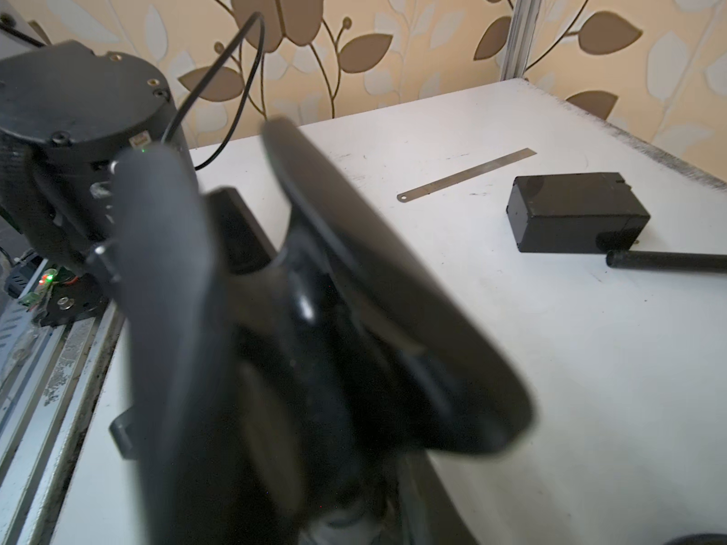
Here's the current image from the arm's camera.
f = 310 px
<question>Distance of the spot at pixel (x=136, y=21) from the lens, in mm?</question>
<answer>470 mm</answer>
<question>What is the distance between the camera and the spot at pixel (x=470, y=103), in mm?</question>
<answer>582 mm</answer>
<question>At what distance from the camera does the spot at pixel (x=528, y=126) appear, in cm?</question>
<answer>50.6 cm</answer>
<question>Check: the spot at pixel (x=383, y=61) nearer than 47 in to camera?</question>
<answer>Yes</answer>
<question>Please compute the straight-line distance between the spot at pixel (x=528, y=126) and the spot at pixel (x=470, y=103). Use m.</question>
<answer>0.126 m</answer>
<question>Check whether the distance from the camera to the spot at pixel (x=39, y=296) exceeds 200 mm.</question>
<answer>Yes</answer>
